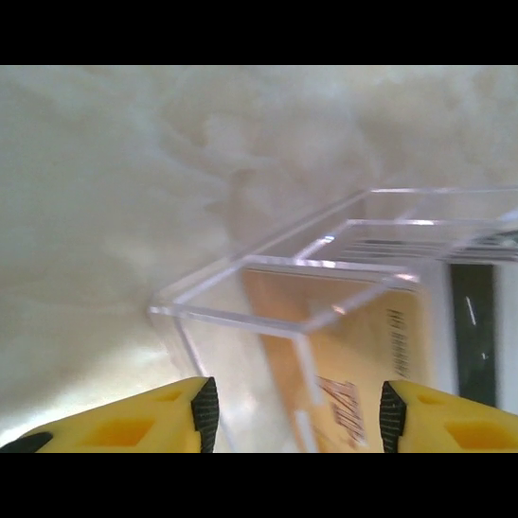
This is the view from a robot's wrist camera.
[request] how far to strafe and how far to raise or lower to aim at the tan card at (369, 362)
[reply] 20 mm right, 1 mm up
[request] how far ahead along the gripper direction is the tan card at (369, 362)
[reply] 12 mm
